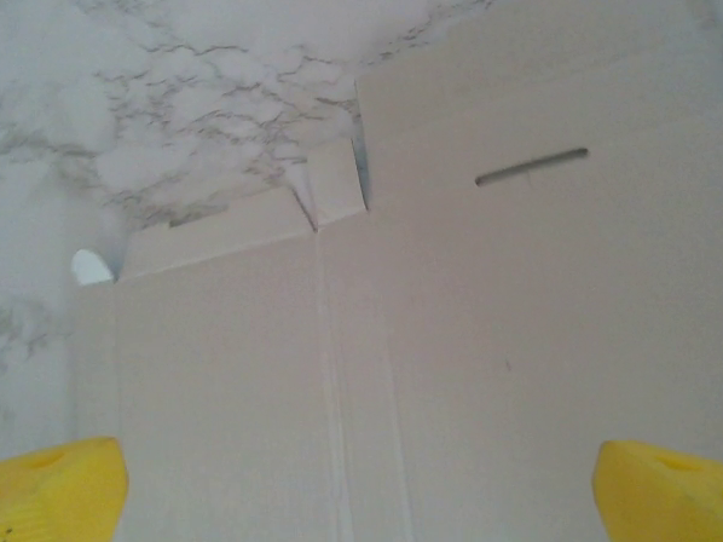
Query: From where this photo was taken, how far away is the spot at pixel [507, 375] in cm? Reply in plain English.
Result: Along the camera's viewing axis, the spot at pixel [507, 375] is 17.2 centimetres out.
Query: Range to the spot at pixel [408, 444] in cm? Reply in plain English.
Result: The photo places the spot at pixel [408, 444] at a depth of 18.4 centimetres.
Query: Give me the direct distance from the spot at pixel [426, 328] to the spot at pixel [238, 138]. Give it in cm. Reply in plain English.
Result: A string stretched from the spot at pixel [426, 328] to the spot at pixel [238, 138] would measure 13.7 centimetres.
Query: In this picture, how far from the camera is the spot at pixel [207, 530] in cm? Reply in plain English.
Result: The spot at pixel [207, 530] lies at roughly 22.0 centimetres from the camera.
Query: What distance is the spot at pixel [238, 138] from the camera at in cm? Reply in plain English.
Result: Relative to the camera, the spot at pixel [238, 138] sits at a depth of 24.1 centimetres.
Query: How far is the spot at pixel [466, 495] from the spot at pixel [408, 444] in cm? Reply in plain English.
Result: Measured in 3D, the distance from the spot at pixel [466, 495] to the spot at pixel [408, 444] is 2.8 centimetres.
